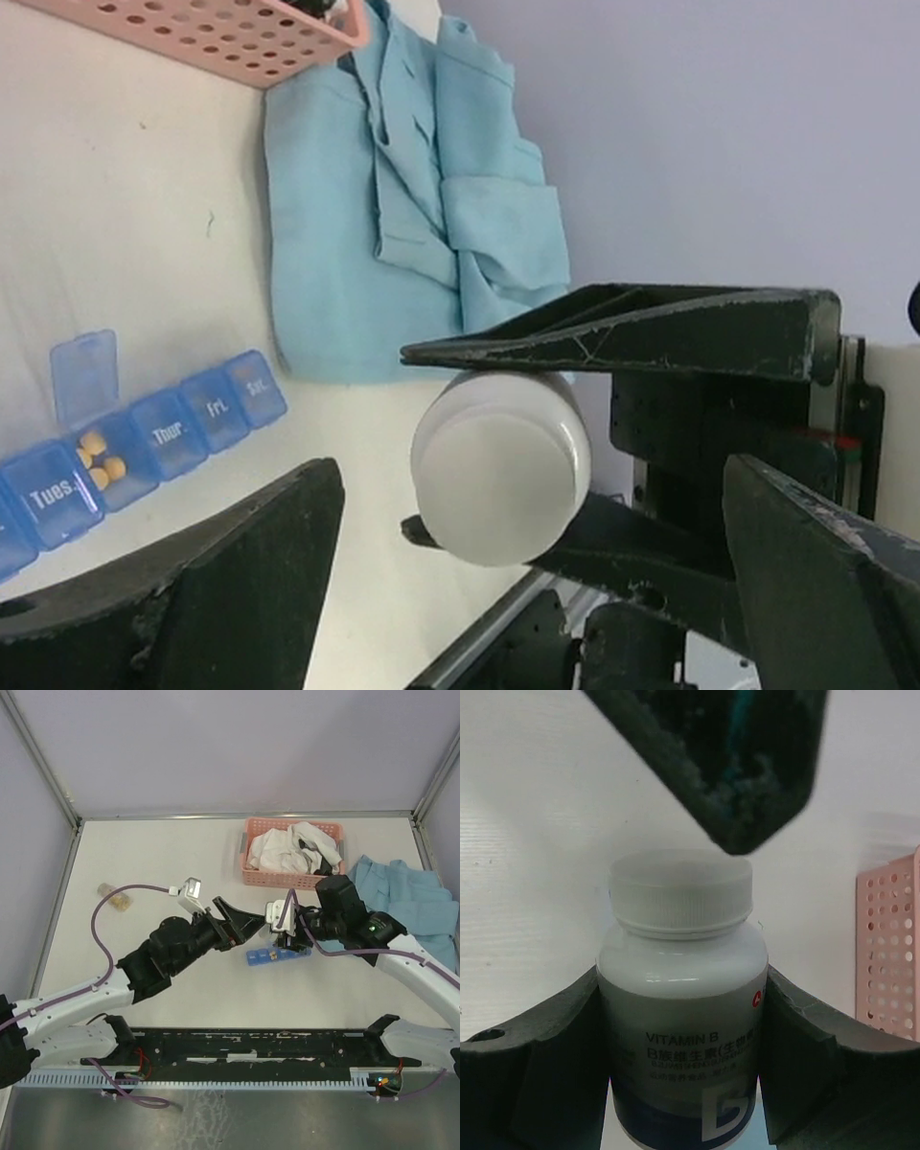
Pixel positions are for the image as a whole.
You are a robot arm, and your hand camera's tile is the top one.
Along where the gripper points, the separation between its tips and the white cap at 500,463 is 1.0 centimetres.
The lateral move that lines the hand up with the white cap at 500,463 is 0.7 centimetres to the left.
